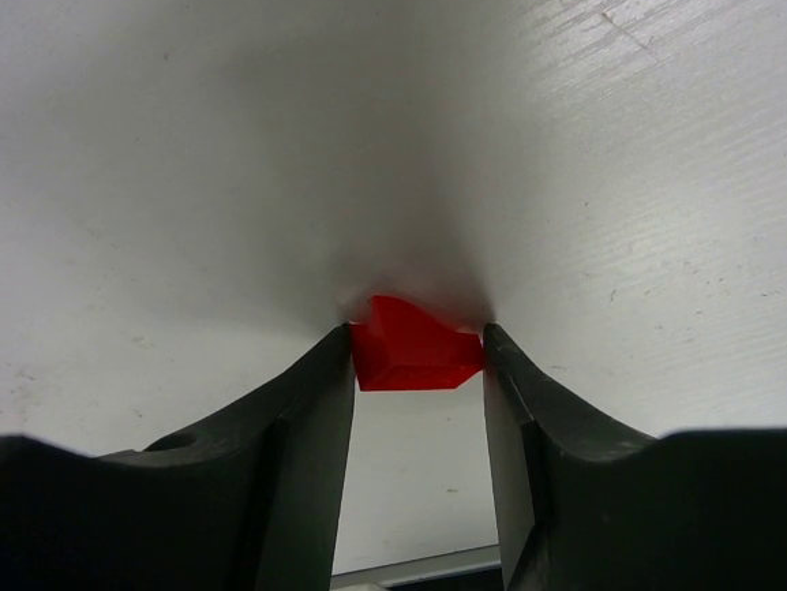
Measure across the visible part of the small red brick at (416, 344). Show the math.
Real span ≈ 2.4 cm
Opposite edges: (416, 302), (416, 391)
Apparent span = 391 - 302 = 89 px
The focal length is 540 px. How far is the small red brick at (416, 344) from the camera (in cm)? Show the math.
Depth = focal length × real span / apparent span = 540 × 2.4 / 89 = 14.6 cm
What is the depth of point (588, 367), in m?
0.167
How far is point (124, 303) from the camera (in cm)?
13.7
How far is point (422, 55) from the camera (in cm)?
9.2
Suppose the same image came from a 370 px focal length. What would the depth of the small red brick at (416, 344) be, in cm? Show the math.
Depth = focal length × real span / apparent span = 370 × 2.4 / 89 = 10.0 cm
